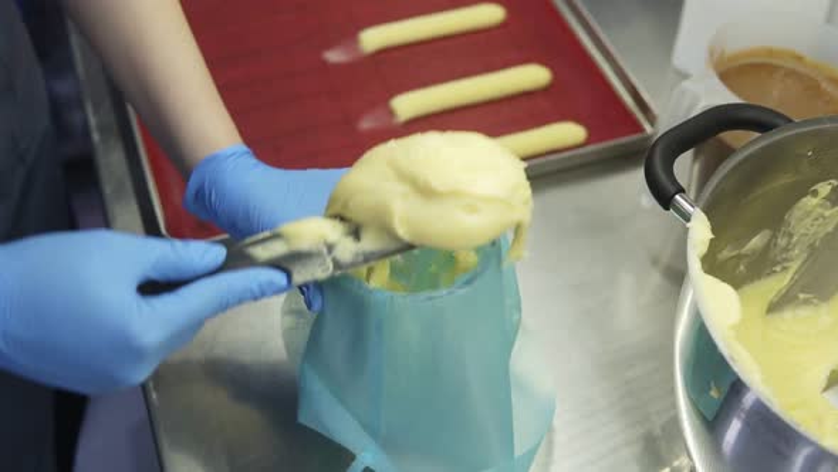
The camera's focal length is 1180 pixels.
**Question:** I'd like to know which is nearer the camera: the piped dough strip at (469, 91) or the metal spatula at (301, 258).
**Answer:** the metal spatula

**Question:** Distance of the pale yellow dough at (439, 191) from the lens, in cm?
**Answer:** about 61.4 cm

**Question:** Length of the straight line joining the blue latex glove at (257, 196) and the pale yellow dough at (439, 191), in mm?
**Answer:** about 150 mm

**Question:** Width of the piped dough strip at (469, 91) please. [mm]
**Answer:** about 22 mm

